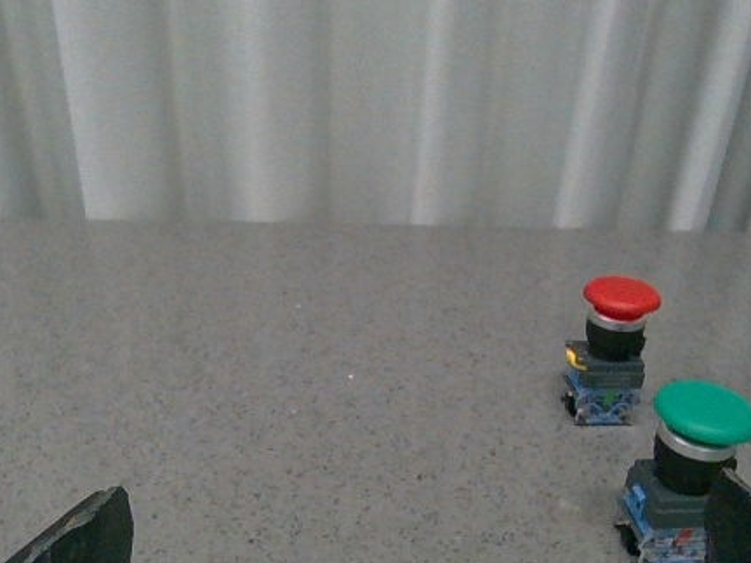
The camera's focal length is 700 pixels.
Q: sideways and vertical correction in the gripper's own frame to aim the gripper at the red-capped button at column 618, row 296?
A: right by 0.135 meters, down by 0.082 meters
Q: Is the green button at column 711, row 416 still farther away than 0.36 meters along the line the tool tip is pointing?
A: no
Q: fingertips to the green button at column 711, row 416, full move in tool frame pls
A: right by 0.135 meters, down by 0.084 meters, forward by 0.143 meters
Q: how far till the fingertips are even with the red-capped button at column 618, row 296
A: 0.249 meters
